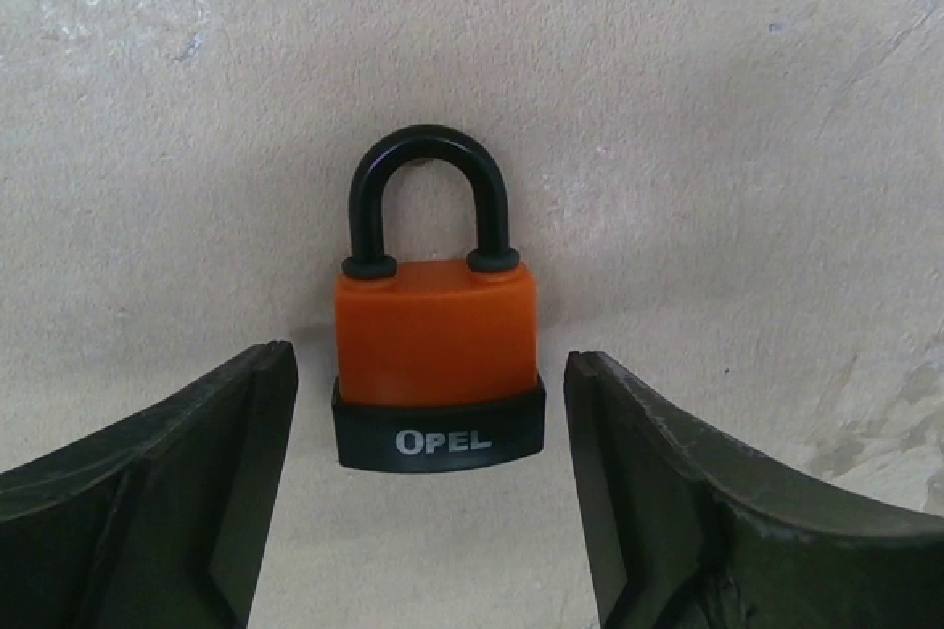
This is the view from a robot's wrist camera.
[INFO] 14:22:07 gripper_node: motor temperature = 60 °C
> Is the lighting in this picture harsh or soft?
The lighting is soft and a little dim, with only faint shadows.
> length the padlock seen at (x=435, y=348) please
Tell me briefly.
I'd put the padlock seen at (x=435, y=348) at 0.072 m.
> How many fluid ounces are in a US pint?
16 fluid ounces
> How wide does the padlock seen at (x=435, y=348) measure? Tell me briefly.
Best guess: 0.041 m.
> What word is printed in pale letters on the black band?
OPEL
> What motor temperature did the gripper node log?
The logged motor temperature was 60 °C.
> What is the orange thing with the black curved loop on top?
A padlock
